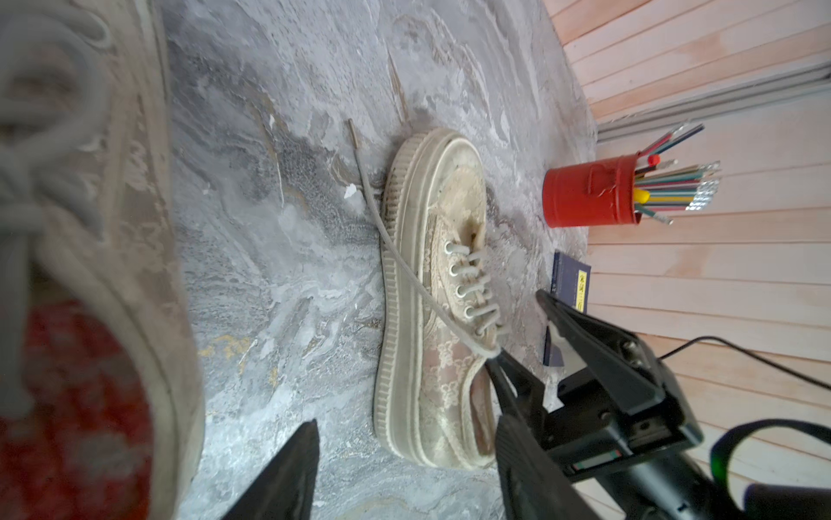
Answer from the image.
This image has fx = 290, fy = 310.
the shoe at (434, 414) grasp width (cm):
7.7
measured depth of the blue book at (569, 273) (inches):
20.4
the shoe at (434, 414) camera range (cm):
19.6
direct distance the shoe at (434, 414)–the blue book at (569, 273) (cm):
43.0
